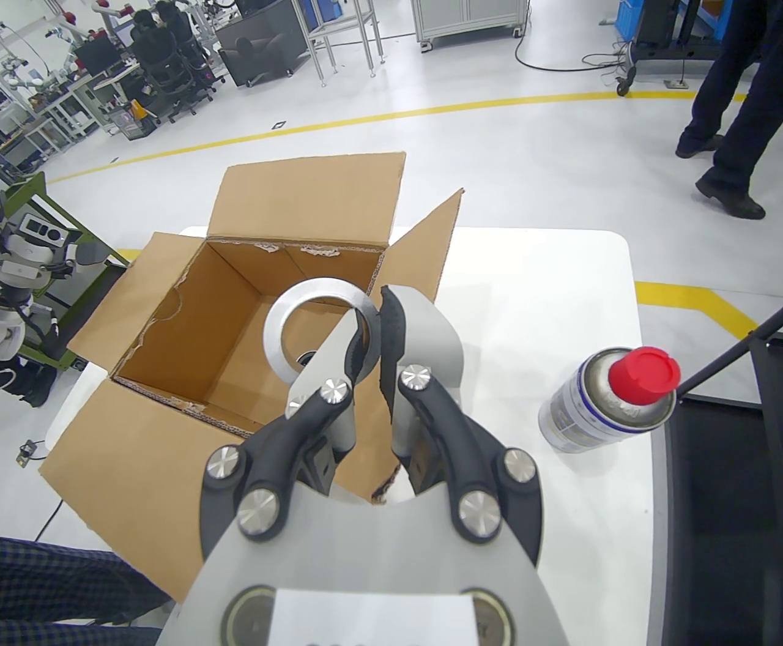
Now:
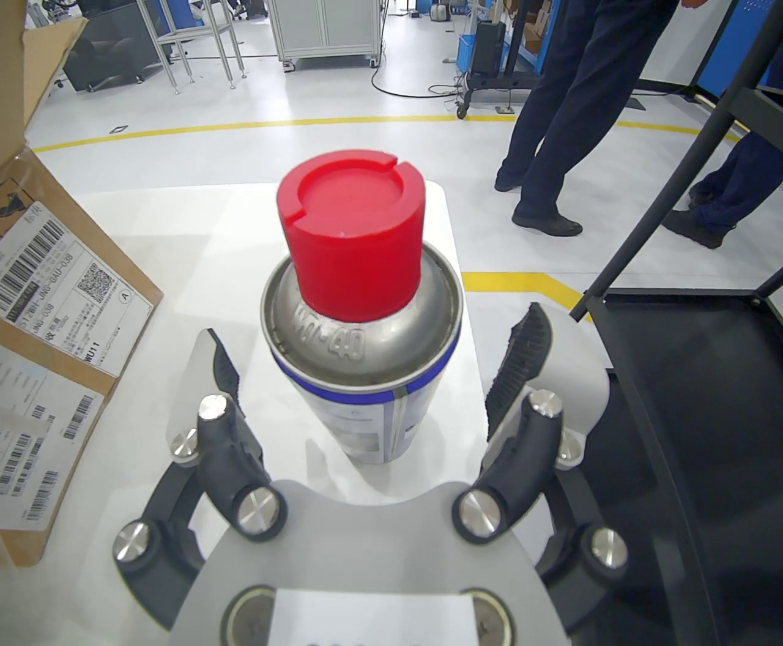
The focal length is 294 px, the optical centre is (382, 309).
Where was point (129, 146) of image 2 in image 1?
[293, 141]
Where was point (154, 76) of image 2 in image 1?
[301, 67]
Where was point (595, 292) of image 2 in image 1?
[763, 333]
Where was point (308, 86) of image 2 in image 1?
[447, 66]
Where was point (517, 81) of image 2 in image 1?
[693, 52]
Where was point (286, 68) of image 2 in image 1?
[424, 49]
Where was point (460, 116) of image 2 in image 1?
[621, 93]
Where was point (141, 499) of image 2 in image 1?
hidden
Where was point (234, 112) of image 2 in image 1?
[378, 103]
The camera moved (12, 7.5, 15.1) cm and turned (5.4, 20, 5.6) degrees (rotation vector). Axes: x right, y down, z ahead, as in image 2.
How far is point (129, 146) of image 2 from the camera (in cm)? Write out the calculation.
In image 1: (293, 141)
Lens distortion: too large to triangulate
Depth ≈ 187.4 cm
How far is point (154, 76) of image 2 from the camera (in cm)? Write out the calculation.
In image 1: (301, 67)
Lens distortion: too large to triangulate
Depth ≈ 277.1 cm
